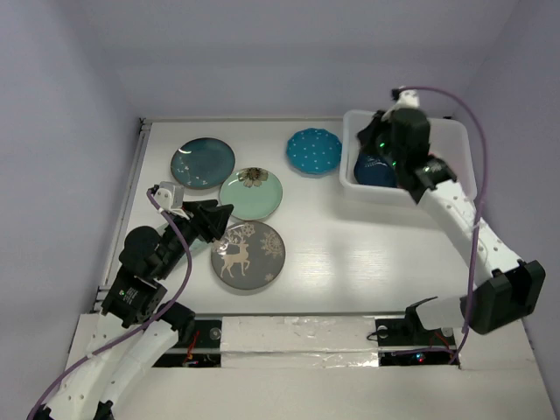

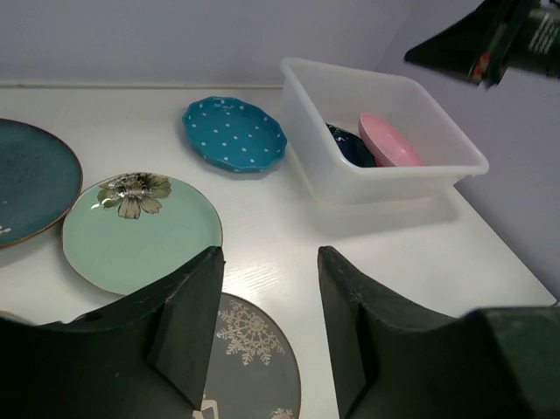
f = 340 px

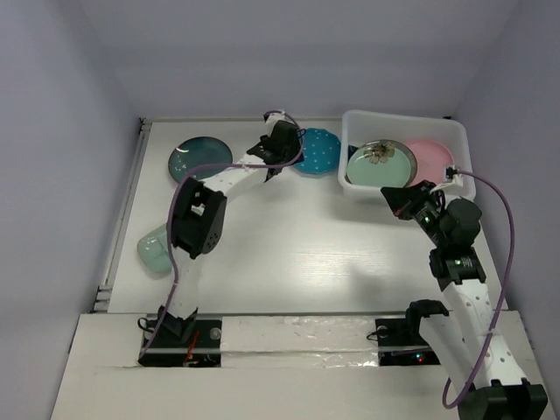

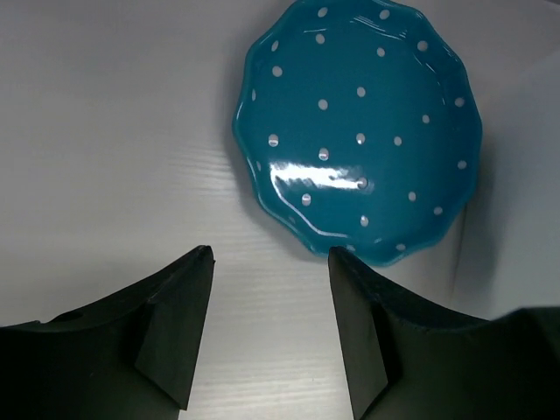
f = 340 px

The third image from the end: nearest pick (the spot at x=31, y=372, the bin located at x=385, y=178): The spot at x=31, y=372.
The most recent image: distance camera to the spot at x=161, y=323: 0.09 metres.
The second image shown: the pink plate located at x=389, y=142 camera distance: 0.80 metres.
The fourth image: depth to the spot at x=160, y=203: 0.22 metres.
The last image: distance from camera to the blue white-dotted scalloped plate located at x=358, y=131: 0.26 metres.
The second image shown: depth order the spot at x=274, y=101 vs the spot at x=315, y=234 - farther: The spot at x=274, y=101.
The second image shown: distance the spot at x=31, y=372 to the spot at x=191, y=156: 0.57 metres.
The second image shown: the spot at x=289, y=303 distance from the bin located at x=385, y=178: 0.25 metres.
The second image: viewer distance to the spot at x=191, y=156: 0.59 metres.
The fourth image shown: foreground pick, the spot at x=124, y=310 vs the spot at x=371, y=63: The spot at x=124, y=310.
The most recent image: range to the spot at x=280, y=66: 0.24 metres.
